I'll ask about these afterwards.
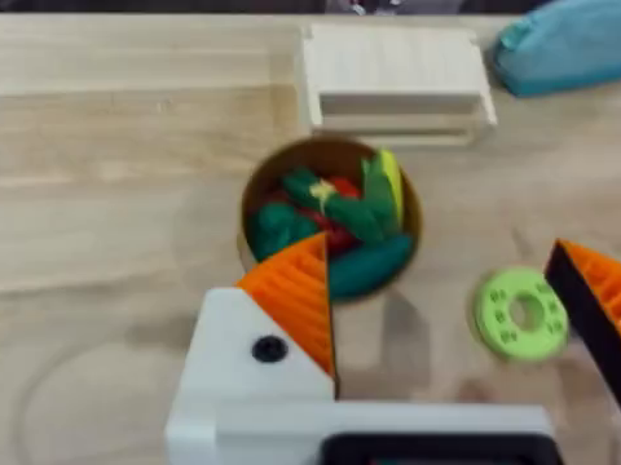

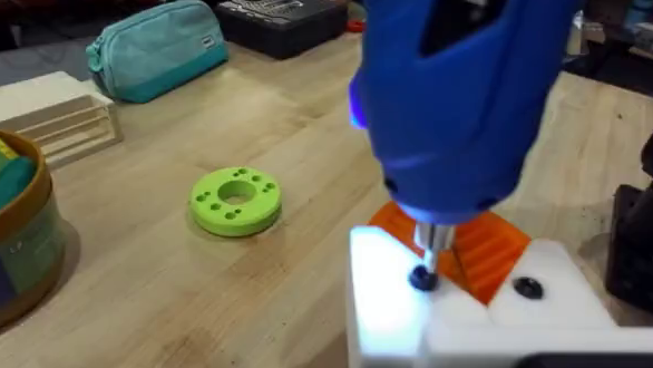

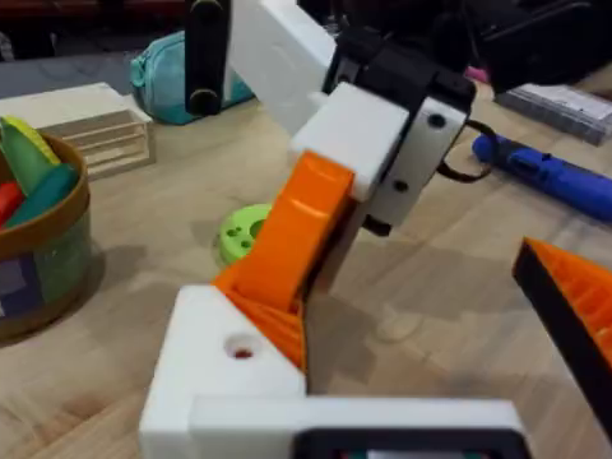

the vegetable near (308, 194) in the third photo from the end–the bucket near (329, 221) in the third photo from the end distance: 1.1 in
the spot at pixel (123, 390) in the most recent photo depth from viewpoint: 11.9 in
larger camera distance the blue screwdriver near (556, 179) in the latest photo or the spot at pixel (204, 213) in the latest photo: The blue screwdriver near (556, 179) in the latest photo
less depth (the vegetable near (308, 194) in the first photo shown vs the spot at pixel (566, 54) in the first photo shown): The vegetable near (308, 194) in the first photo shown
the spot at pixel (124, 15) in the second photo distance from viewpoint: 58.1 in
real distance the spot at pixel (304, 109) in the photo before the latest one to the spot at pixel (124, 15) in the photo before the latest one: 48.3 in
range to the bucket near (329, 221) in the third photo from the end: 14.7 in
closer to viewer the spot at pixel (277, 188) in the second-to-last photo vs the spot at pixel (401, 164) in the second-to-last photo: The spot at pixel (401, 164) in the second-to-last photo
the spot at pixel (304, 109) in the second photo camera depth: 23.6 in
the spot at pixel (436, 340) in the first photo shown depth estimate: 17.1 in
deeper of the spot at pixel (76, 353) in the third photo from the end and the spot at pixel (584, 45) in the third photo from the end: The spot at pixel (584, 45) in the third photo from the end
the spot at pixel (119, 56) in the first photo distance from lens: 18.2 in
